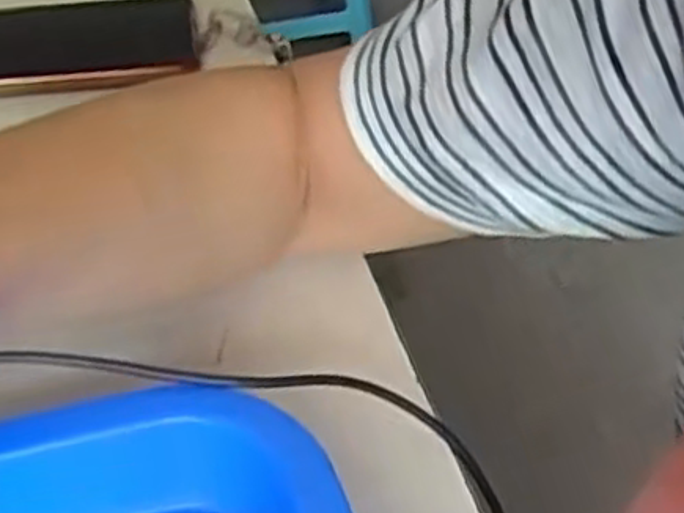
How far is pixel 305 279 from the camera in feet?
1.211

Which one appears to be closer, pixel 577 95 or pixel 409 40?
pixel 577 95

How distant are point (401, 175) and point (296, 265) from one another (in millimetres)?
74

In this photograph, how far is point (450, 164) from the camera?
0.979 ft

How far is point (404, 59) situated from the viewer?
0.301 metres

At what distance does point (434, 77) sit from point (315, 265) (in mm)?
103

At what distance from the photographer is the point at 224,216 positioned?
1.049 ft

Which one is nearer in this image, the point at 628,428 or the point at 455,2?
the point at 455,2

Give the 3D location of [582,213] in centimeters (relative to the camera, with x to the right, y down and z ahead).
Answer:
(7.1, -1.3, 30.3)

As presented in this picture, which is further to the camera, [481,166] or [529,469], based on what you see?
[529,469]

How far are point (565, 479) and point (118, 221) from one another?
0.932 meters

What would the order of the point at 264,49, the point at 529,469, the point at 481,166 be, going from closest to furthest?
the point at 481,166
the point at 264,49
the point at 529,469

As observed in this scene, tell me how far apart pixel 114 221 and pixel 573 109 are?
13.0cm

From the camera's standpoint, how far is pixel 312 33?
1.977 metres

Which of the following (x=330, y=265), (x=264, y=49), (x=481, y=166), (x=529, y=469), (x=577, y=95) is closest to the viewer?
(x=577, y=95)

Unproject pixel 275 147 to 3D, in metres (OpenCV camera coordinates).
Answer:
(-0.022, -0.037, 0.330)

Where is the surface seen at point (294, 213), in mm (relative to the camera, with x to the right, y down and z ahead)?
(-17, -15, 349)

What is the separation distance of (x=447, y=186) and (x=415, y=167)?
11mm

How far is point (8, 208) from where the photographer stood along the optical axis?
25.1cm

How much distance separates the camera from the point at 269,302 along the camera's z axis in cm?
36.5

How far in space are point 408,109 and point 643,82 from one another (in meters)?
0.067

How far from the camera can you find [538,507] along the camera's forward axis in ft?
3.665

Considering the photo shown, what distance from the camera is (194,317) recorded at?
358 millimetres
